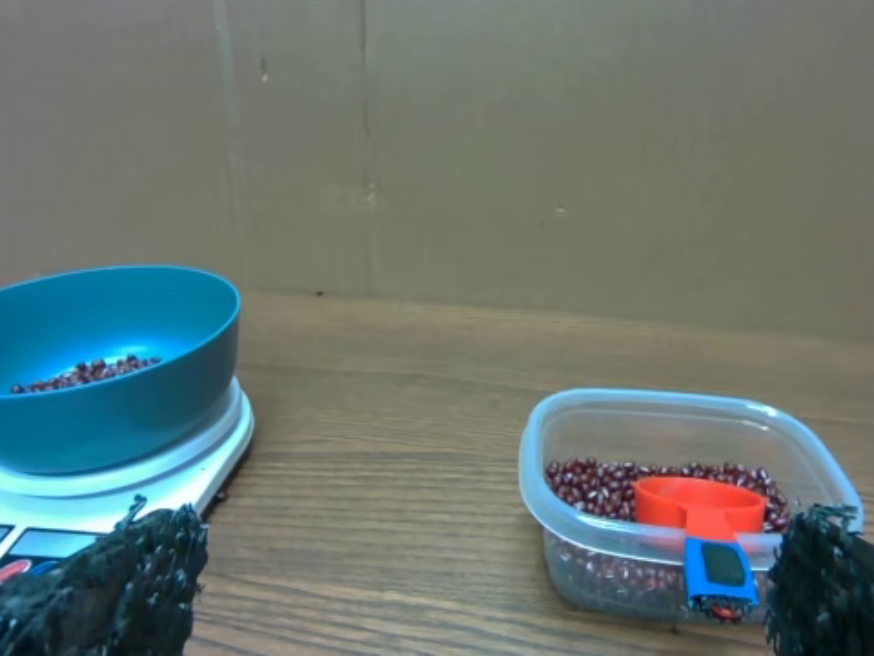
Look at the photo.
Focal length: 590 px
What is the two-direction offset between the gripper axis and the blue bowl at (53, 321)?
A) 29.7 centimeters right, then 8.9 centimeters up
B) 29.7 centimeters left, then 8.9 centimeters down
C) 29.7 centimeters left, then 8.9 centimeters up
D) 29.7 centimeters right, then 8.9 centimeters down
B) 29.7 centimeters left, then 8.9 centimeters down
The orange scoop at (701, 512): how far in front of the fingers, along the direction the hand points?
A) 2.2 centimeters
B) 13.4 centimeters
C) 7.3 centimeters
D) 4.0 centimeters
B) 13.4 centimeters
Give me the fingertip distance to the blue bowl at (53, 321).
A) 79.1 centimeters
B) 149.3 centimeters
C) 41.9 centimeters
C) 41.9 centimeters
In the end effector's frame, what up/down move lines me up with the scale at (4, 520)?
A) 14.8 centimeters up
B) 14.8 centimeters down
B) 14.8 centimeters down
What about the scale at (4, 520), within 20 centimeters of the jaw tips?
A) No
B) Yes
A) No
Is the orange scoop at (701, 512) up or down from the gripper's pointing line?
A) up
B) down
B) down
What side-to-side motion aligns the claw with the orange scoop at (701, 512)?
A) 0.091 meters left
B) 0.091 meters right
B) 0.091 meters right
